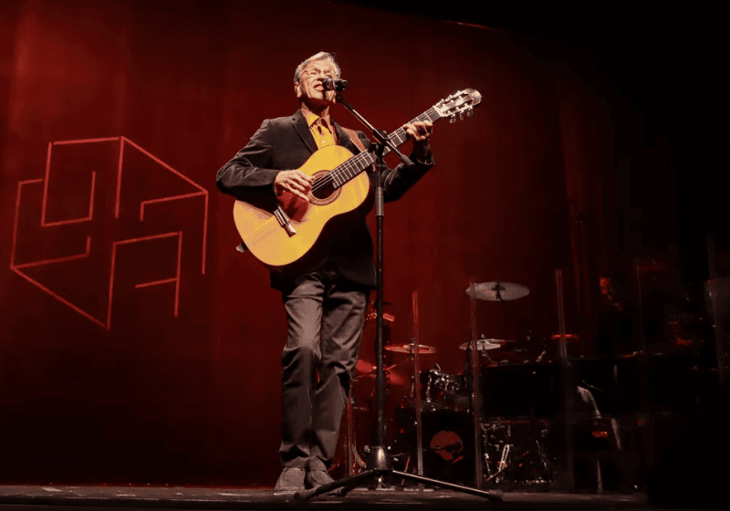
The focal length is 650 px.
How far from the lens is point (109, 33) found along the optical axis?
185 inches

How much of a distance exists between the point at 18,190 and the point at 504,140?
373cm

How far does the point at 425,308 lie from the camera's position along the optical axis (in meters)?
5.04

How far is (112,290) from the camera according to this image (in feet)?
14.4

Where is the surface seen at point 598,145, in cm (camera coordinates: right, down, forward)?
(195, -92, 541)

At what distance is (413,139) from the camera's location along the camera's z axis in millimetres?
2383

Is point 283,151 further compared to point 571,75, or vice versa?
point 571,75

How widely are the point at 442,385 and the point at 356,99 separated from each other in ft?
7.61

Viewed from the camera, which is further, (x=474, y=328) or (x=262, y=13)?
(x=262, y=13)

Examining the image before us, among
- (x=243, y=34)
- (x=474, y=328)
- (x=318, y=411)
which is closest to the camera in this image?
(x=318, y=411)

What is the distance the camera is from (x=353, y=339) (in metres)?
2.46

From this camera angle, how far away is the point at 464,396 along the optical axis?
14.3 feet

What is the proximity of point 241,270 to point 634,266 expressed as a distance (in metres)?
2.67

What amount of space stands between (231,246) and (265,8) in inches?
74.4

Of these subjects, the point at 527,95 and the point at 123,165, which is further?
the point at 527,95

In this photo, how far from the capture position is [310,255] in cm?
240

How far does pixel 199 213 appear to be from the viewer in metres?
4.69

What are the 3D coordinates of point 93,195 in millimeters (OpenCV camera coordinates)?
(-1874, -413, 4477)

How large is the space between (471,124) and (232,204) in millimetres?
2151

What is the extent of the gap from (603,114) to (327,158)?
3643mm

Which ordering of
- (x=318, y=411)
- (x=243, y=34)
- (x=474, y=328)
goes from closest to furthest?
(x=318, y=411), (x=474, y=328), (x=243, y=34)

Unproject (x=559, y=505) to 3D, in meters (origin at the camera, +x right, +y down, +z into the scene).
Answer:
(0.53, 0.68, 1.78)

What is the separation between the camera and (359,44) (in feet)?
17.0
